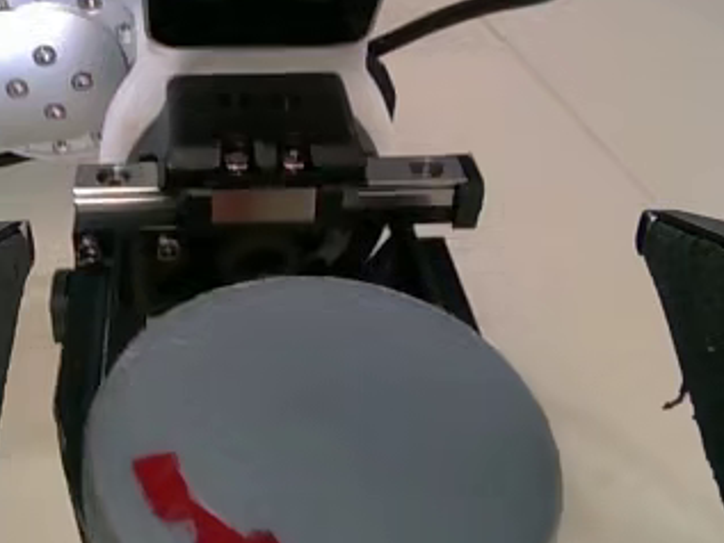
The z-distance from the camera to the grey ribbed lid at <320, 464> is 0.083 meters.
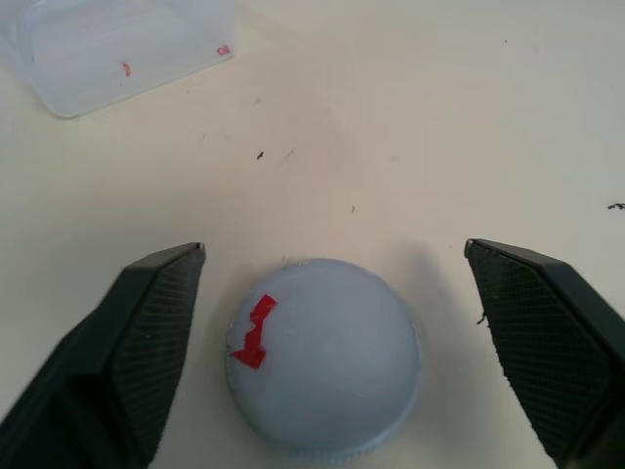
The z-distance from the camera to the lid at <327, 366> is 0.082 meters.
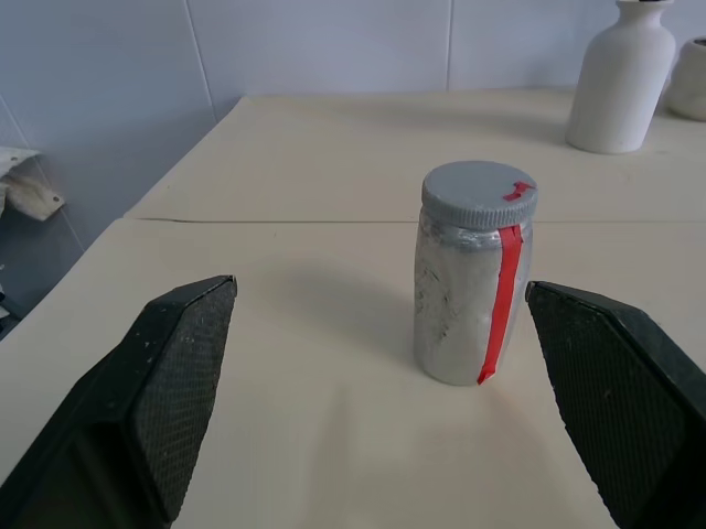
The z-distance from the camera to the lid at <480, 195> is 0.179 meters.
